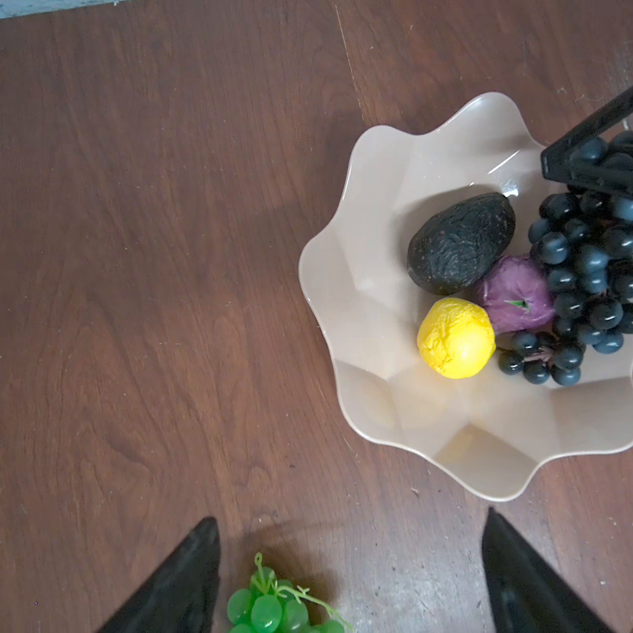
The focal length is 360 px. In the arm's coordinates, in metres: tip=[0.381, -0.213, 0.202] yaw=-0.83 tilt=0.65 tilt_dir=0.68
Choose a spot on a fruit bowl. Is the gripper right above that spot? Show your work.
Fruit bowl: pixel (490, 425)
Spot straight below the gripper: (338, 445)
Gap right in the picture ~ 0.111 m
Gap up in the picture ~ 0.015 m
Picture right, in the arm's axes = (cos(yaw), sin(yaw)) = (cos(-0.83), sin(-0.83)) = (0.675, -0.738)
Picture up, in the arm's axes = (-sin(yaw), cos(yaw)) = (0.738, 0.675)
Move = gap right * picture right + gap up * picture up = 0.111 * (0.675, -0.738) + 0.015 * (0.738, 0.675) = (0.086, -0.072) m
New position = tip + move = (0.381, -0.213) + (0.086, -0.072) = (0.467, -0.285) m
Length of the move = sqrt(0.086**2 + (-0.072)**2) = 0.112 m
Lined up (within 0.02 m)? 0.112 >= 0.02, so no
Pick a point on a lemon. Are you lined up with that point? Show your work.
Lemon: pixel (454, 333)
Spot straight below the gripper: (338, 445)
Gap right in the picture ~ 0.079 m
Gap up in the picture ~ 0.074 m
Picture right, in the arm's axes = (cos(yaw), sin(yaw)) = (cos(-0.83), sin(-0.83)) = (0.675, -0.738)
Picture up, in the arm's axes = (-sin(yaw), cos(yaw)) = (0.738, 0.675)
Move = gap right * picture right + gap up * picture up = 0.079 * (0.675, -0.738) + 0.074 * (0.738, 0.675) = (0.108, -0.008) m
New position = tip + move = (0.381, -0.213) + (0.108, -0.008) = (0.489, -0.221) m
Length of the move = sqrt(0.108**2 + (-0.008)**2) = 0.108 m
Lined up (within 0.02 m)? 0.108 >= 0.02, so no
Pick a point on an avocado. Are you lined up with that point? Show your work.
Avocado: pixel (462, 240)
Spot straight below the gripper: (338, 445)
Gap right in the picture ~ 0.081 m
Gap up in the picture ~ 0.130 m
Picture right, in the arm's axes = (cos(yaw), sin(yaw)) = (cos(-0.83), sin(-0.83)) = (0.675, -0.738)
Picture up, in the arm's axes = (-sin(yaw), cos(yaw)) = (0.738, 0.675)
Move = gap right * picture right + gap up * picture up = 0.081 * (0.675, -0.738) + 0.130 * (0.738, 0.675) = (0.151, 0.028) m
New position = tip + move = (0.381, -0.213) + (0.151, 0.028) = (0.532, -0.185) m
Length of the move = sqrt(0.151**2 + 0.028**2) = 0.154 m
Lined up (within 0.02 m)? 0.154 >= 0.02, so no
